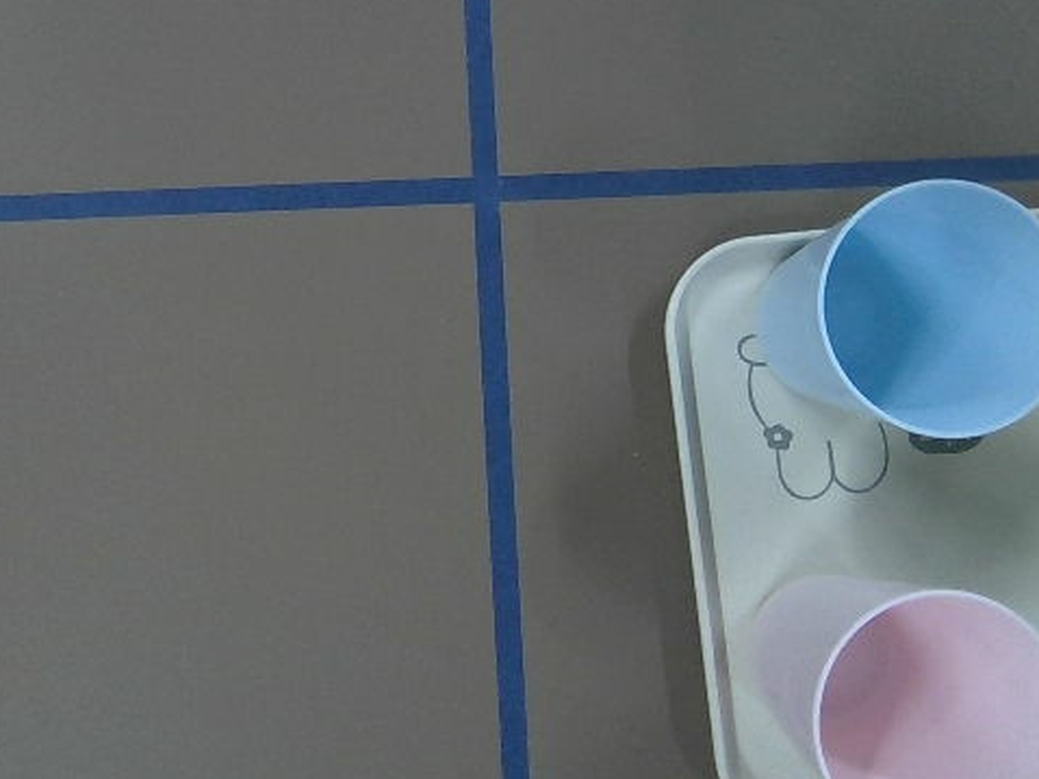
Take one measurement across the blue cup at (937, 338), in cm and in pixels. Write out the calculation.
Actual size: about 8.4 cm
Edge pixels: (852, 216), (1000, 428)
Size in pixels = sqrt((1000 - 852)^2 + (428 - 216)^2) = 259 px
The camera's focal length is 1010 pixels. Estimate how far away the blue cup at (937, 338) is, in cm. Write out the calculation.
Distance = focal length * actual size / size in pixels = 1010 * 8.4 / 259 = 32.8 cm
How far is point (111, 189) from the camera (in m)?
0.38
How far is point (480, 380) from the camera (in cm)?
37.6
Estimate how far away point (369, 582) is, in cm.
37.1
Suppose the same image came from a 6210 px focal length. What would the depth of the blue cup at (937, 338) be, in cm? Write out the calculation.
Distance = focal length * actual size / size in pixels = 6210 * 8.4 / 259 = 201.4 cm
